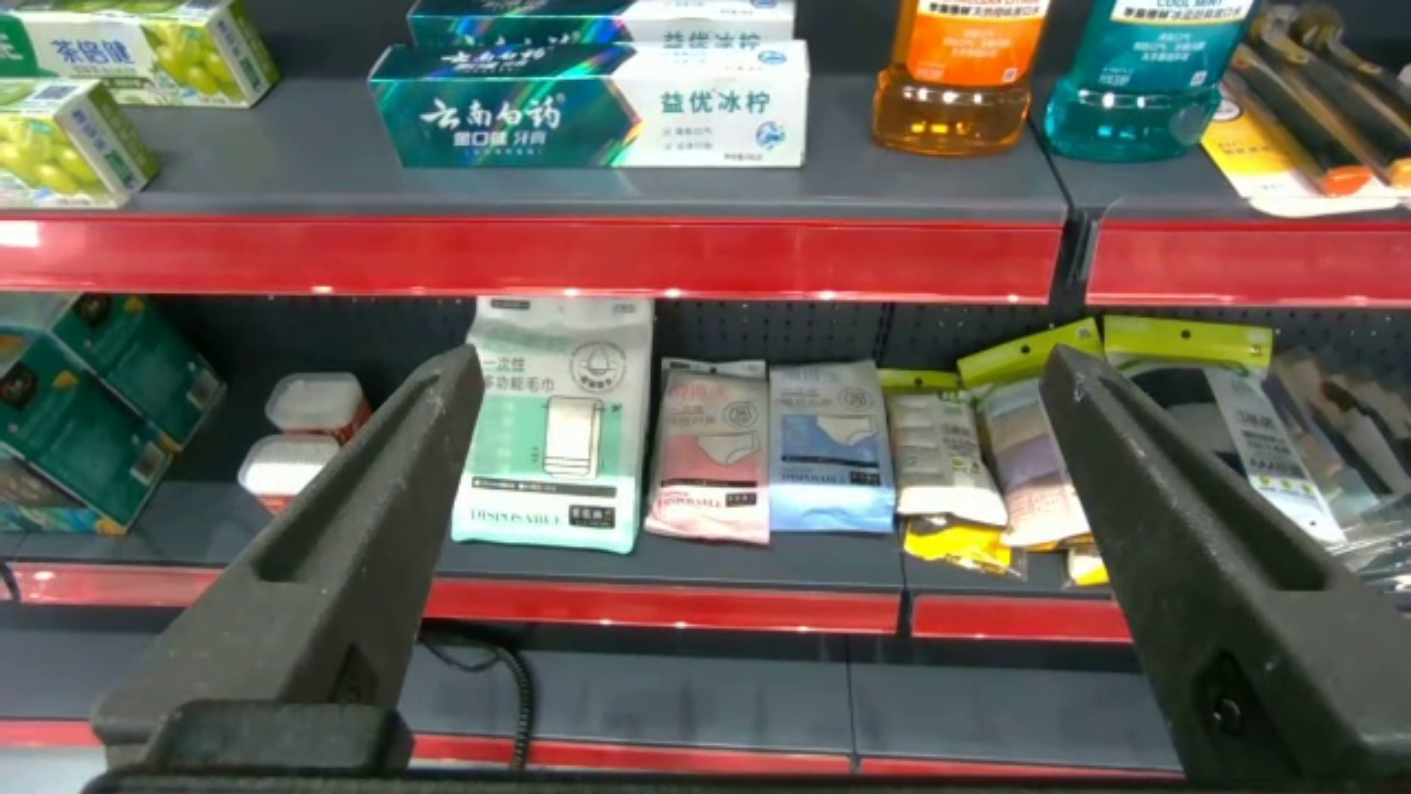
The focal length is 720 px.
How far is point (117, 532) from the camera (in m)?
0.730
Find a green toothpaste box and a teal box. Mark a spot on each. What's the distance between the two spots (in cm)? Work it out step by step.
Green toothpaste box: pixel (76, 155), depth ≈ 34.8 cm
Teal box: pixel (84, 459), depth ≈ 68.4 cm
Gap in the image plane ≈ 33.1 cm
Depth gap = 68.4 − 34.8 = 33.6 cm
Total distance = √(gap in the image plane² + depth gap²) = √(33.1² + 33.6²) = 47.2 cm
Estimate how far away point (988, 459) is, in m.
0.740
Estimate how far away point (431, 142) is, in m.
0.371
